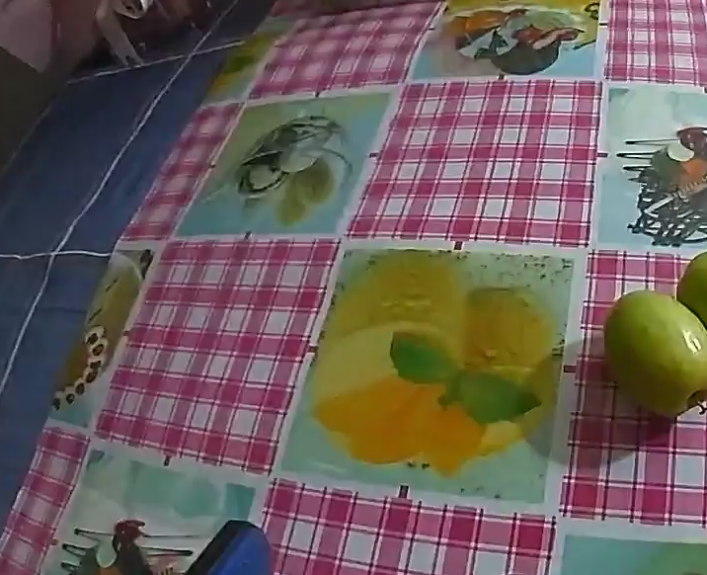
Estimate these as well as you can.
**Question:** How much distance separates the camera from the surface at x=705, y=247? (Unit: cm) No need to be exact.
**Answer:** Close to 24 cm.

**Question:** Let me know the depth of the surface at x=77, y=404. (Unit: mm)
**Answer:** The camera is 329 mm from the surface at x=77, y=404.

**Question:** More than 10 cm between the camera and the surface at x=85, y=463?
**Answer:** yes

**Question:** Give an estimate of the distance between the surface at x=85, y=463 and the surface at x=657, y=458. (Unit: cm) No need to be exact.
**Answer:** 28 cm

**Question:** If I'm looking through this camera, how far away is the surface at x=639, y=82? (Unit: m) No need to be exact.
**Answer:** It's 0.32 m away.

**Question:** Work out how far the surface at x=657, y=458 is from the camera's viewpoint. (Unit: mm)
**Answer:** About 202 mm from the camera.

